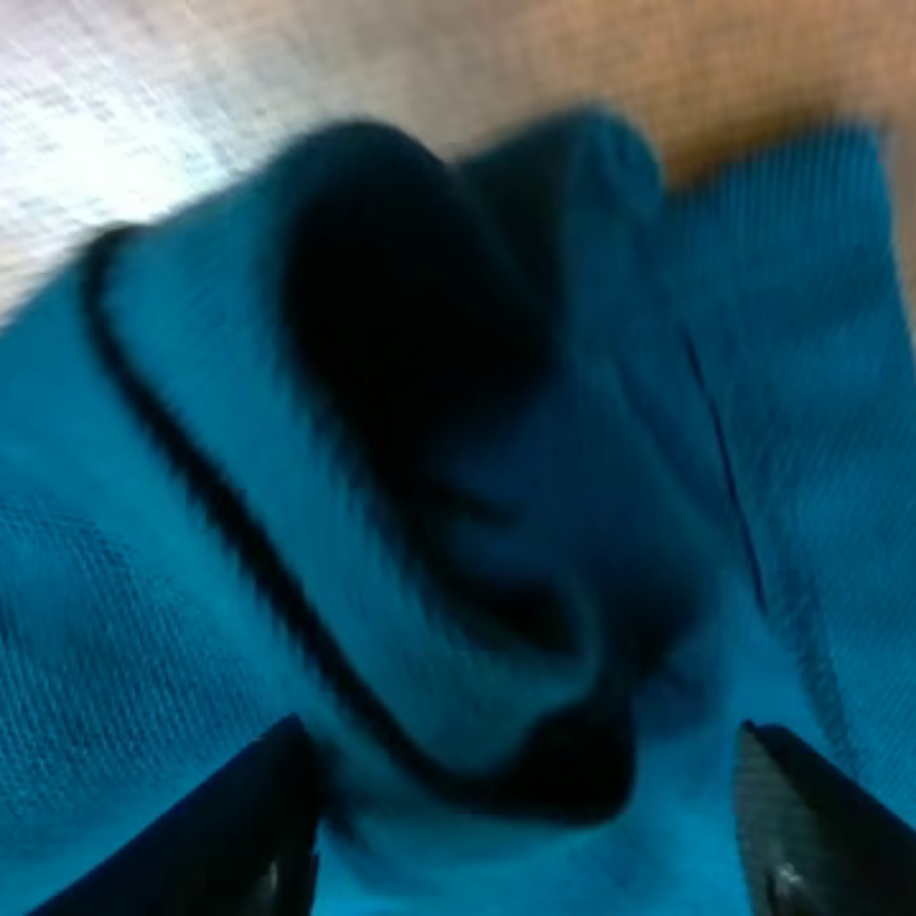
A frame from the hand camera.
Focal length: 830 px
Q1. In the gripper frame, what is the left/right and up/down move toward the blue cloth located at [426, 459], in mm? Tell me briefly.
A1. Shift 14 mm to the left and 30 mm up.

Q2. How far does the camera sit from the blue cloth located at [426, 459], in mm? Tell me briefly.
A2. About 98 mm from the camera.

